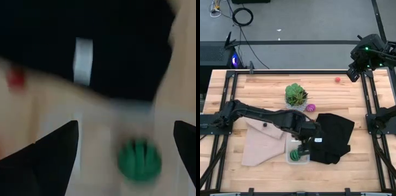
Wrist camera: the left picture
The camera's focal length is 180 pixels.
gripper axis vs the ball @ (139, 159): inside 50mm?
Nope.
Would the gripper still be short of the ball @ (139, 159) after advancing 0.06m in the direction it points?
Yep.
